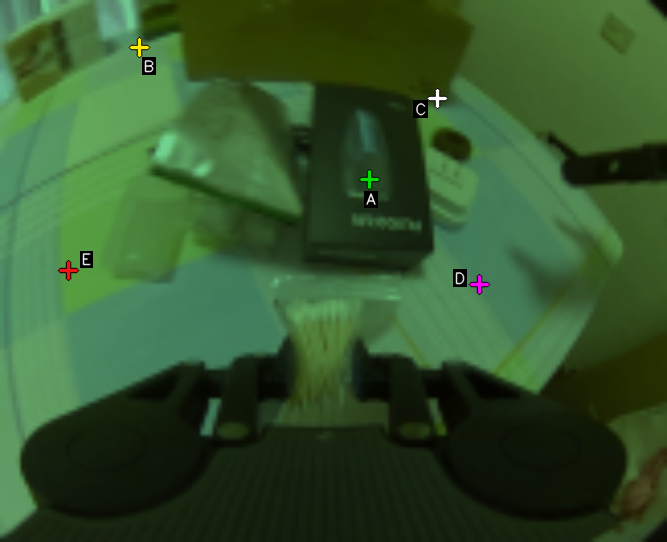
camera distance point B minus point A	20.6 centimeters
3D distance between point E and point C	45.6 centimeters
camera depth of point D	23.2 centimeters
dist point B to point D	64.2 centimeters
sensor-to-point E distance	19.6 centimeters
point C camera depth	35.0 centimeters
